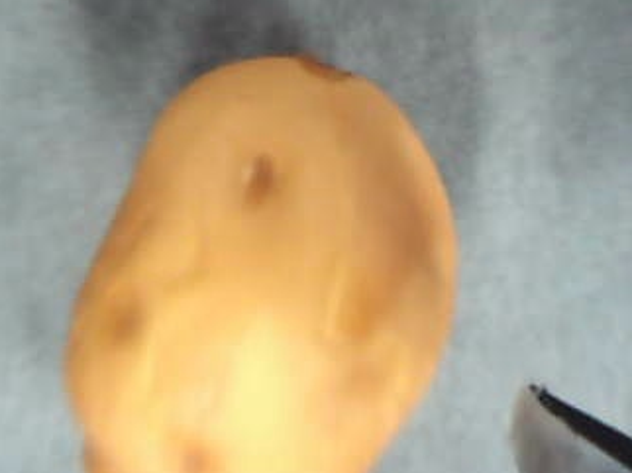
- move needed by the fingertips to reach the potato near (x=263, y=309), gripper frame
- Right 0.006 meters; up 0.009 meters; forward 0.014 meters
